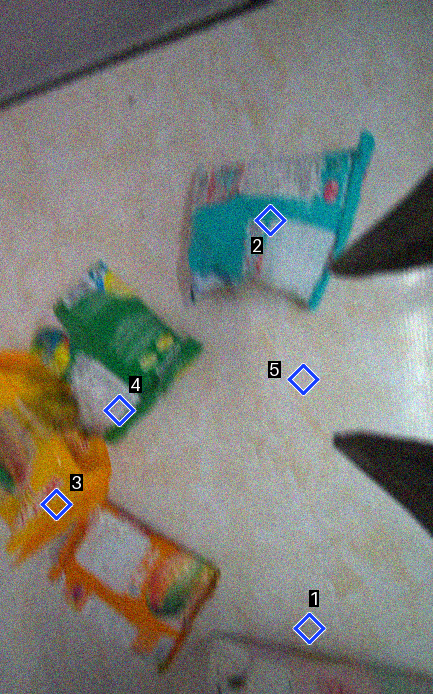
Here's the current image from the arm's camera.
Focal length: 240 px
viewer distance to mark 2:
0.191 meters
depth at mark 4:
0.246 meters
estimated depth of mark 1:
0.245 meters
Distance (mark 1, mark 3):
0.267 meters
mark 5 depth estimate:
0.234 meters
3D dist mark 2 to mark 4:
0.214 meters
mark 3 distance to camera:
0.229 meters
